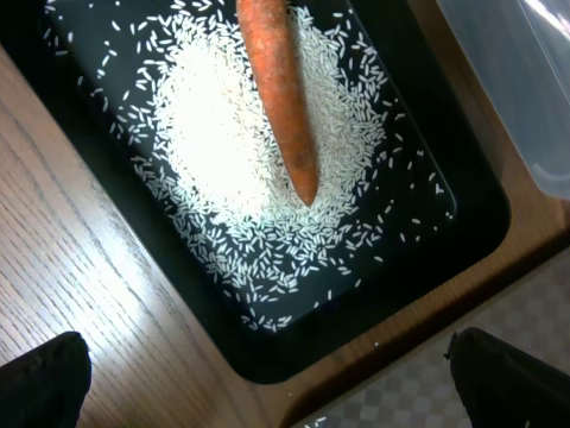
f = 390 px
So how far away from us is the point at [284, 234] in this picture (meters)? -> Approximately 0.252 m.
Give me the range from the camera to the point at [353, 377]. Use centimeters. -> Its depth is about 27.8 cm.
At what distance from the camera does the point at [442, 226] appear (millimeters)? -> Around 264 mm.
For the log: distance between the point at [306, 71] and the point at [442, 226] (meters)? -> I get 0.135 m.
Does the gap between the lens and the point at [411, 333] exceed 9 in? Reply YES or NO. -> YES.
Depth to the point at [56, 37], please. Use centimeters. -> Approximately 21.8 cm.
